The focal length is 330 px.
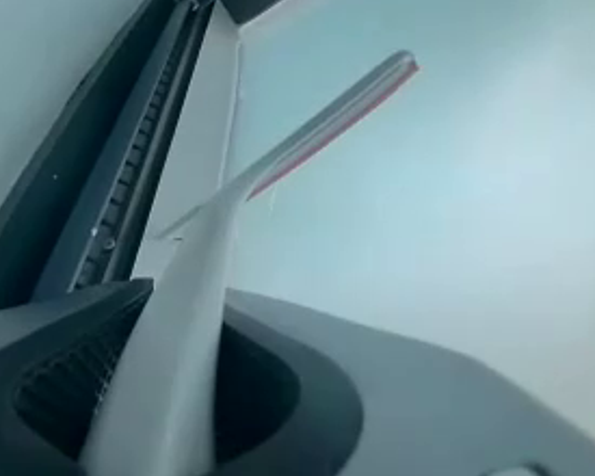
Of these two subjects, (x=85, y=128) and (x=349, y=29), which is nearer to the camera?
(x=85, y=128)

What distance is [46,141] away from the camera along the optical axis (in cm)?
18.5

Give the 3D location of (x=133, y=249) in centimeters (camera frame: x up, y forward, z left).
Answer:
(-1.1, 17.0, 8.9)

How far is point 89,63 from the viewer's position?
247mm

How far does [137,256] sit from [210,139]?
0.419ft

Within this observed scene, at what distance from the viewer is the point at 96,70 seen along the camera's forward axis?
0.228 metres

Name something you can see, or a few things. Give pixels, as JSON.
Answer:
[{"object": "squeegee", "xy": [184, 271]}, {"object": "glass", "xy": [565, 146]}]

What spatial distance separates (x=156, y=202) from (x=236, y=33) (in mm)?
295

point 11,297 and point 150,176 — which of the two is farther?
point 150,176

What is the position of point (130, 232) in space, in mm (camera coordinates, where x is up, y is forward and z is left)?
(-1, 171, 92)

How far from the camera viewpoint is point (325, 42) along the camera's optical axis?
290mm

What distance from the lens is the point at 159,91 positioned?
220mm

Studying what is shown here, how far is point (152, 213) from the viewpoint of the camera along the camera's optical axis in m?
0.186

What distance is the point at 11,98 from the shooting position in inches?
6.69

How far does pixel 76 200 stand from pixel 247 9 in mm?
343

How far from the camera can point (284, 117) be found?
0.267 meters

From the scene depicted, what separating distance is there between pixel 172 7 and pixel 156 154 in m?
0.252
